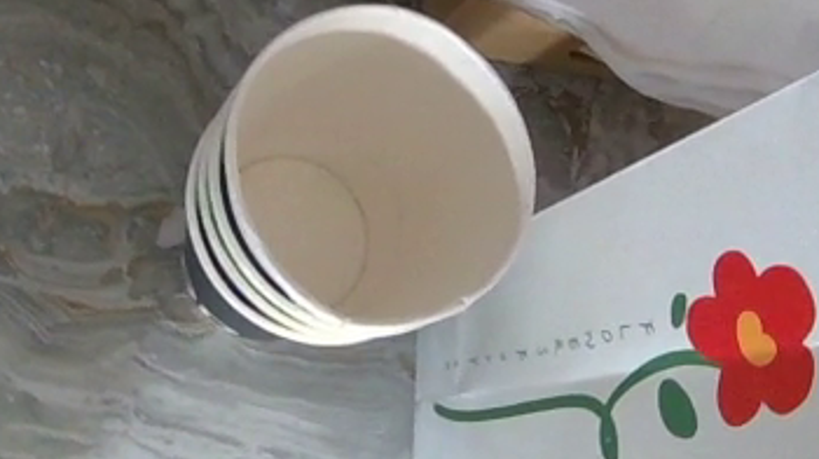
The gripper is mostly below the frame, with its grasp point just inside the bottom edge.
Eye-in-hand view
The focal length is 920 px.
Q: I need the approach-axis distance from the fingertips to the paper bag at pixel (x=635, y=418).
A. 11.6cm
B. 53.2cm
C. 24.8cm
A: A. 11.6cm
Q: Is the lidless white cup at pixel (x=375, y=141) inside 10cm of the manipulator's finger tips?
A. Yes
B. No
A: B. No
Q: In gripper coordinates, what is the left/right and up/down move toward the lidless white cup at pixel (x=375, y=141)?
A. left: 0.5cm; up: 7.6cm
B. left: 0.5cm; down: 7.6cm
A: B. left: 0.5cm; down: 7.6cm
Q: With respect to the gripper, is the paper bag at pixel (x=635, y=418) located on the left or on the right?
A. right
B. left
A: A. right
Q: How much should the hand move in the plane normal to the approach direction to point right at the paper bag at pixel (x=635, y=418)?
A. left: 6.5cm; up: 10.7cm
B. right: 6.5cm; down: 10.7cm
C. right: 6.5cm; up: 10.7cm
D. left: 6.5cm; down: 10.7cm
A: B. right: 6.5cm; down: 10.7cm
